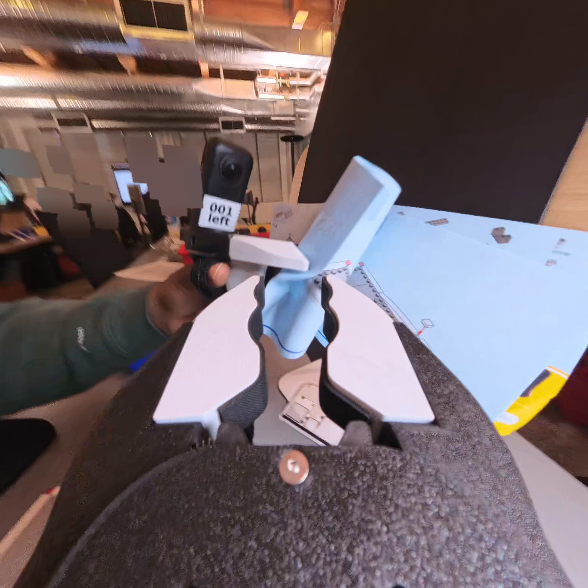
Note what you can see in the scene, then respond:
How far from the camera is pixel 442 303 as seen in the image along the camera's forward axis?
16.5 centimetres

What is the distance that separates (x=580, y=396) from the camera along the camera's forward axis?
1076 millimetres

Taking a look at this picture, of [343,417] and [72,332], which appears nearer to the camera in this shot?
[343,417]

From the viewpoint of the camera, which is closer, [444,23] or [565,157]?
[565,157]

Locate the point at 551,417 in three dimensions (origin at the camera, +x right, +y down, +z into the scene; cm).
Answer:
(121.2, 58.3, 116.0)

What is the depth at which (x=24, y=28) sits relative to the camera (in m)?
2.397

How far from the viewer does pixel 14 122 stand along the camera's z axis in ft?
15.361

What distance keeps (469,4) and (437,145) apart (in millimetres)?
97

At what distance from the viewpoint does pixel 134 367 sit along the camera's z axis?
44.4cm

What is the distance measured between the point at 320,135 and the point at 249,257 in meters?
0.263

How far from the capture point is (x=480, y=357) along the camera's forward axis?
14.6 centimetres

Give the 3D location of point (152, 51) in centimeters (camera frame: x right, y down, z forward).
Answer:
(-160.5, -274.5, 279.0)

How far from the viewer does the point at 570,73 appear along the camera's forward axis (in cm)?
13.5

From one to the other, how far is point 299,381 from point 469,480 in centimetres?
38.5

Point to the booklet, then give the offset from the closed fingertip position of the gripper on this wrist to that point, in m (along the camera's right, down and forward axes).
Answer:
[461,286], offset (0.108, 0.004, 0.014)

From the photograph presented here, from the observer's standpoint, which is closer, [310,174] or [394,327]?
[394,327]

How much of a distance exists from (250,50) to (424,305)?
4081mm

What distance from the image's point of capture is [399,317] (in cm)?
18.3
